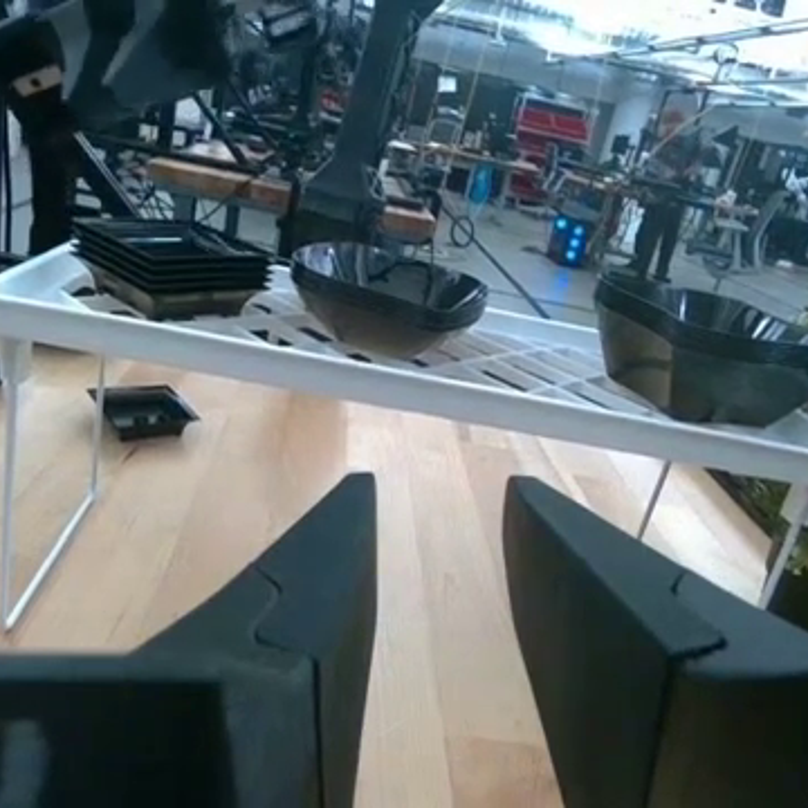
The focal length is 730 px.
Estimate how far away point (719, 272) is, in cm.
415.4
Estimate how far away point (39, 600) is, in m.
0.33
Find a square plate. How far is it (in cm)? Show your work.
Position in the image: (149, 411)
Edges: (104, 416), (189, 407)
Span in pixels = √((189 - 104)² + (416 - 407)²) = 85 px
Physical span ≈ 5.8 cm
Depth = focal length · physical span / span in pixels = 730 · 5.8 / 85 = 49.8 cm
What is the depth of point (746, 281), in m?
4.16
